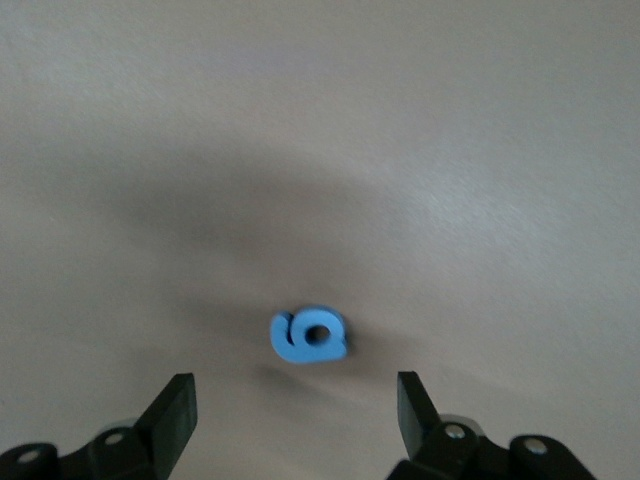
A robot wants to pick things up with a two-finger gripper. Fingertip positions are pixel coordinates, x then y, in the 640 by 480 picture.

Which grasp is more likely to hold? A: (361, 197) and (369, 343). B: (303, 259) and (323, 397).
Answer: B

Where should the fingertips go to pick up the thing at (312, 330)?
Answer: [[306, 283], [313, 375]]

